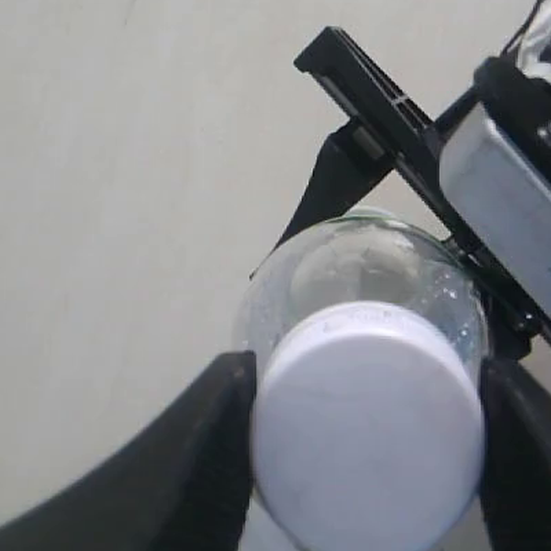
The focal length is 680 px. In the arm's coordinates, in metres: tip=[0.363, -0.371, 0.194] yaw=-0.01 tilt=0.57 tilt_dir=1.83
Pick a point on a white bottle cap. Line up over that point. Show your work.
White bottle cap: pixel (371, 429)
Where the gripper would land: (442, 376)
Error right in the picture ≈ 0.002 m
Error up in the picture ≈ -0.002 m
Picture right, in the arm's axes = (cos(yaw), sin(yaw)) = (cos(-0.01), sin(-0.01)) = (1.000, -0.010)
Picture up, in the arm's axes = (-sin(yaw), cos(yaw)) = (0.010, 1.000)
Move = error right × picture right + error up × picture up = 0.002 × (1.000, -0.010) + (-0.002) × (0.010, 1.000) = (0.002, -0.002) m
Goal = tip + move = (0.363, -0.371) + (0.002, -0.002) = (0.365, -0.373) m
Distance to move = √(0.002² + (-0.002)²) = 0.003 m
Already lined up (within 0.02 m)? 0.003 < 0.02, so yes
